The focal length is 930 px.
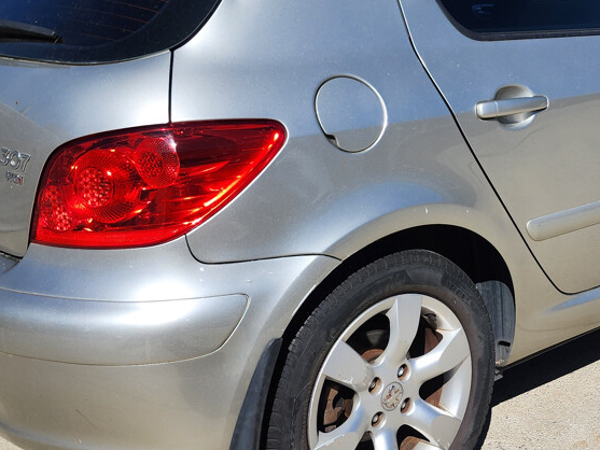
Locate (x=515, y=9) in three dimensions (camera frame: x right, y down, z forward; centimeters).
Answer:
(57, -58, 241)

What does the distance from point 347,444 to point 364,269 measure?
1.39 ft

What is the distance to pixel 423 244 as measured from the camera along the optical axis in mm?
2265

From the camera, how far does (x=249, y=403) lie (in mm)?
2028

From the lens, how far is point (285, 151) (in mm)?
1954

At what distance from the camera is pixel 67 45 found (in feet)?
6.81

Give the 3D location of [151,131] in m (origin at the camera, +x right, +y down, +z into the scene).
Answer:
(-0.29, -0.19, 1.91)

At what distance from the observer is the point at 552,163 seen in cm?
236

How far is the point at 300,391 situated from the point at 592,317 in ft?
3.38

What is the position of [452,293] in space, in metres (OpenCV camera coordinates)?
(0.38, 0.17, 2.28)

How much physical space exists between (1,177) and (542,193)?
1293mm

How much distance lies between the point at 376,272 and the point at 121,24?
78 centimetres

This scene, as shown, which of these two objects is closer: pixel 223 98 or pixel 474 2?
pixel 223 98

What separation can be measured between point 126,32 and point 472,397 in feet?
4.10

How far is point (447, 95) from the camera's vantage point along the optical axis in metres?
2.18

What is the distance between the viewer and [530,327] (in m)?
2.52

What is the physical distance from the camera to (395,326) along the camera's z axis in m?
2.21

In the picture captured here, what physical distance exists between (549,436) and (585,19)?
3.98 feet

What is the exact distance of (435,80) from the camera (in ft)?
7.11

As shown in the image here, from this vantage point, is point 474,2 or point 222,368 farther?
point 474,2

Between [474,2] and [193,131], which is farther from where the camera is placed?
[474,2]
